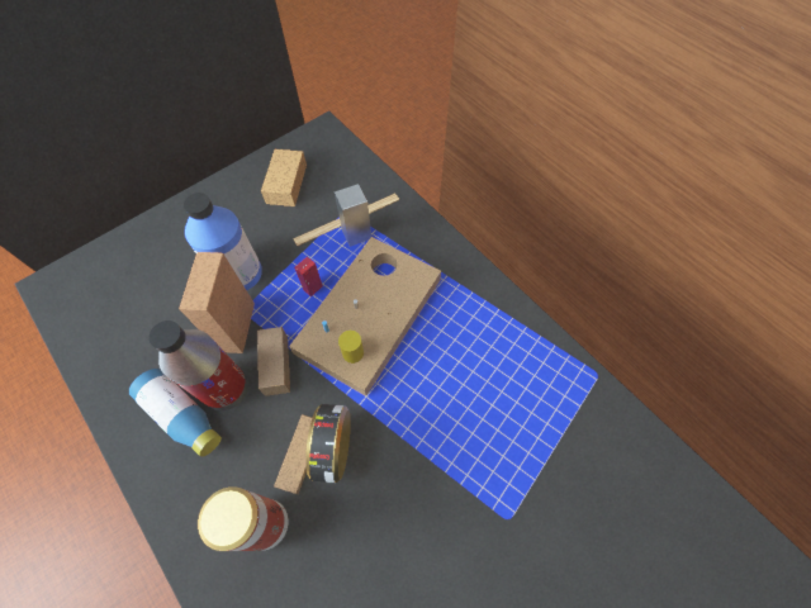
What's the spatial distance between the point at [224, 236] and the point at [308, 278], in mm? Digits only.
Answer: 118
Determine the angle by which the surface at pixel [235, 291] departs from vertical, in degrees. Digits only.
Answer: 0
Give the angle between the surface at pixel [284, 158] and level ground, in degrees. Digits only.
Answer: 0
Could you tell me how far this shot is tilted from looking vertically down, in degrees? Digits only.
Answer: 27
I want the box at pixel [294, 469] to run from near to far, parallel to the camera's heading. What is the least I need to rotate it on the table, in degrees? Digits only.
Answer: 16
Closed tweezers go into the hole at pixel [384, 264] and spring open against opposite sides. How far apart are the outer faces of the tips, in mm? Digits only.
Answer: 37
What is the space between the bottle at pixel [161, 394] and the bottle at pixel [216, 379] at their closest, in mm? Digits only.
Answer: 6
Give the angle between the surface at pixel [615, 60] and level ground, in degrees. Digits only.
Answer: 90
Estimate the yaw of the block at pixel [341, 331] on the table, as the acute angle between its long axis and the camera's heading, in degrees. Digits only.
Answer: 31
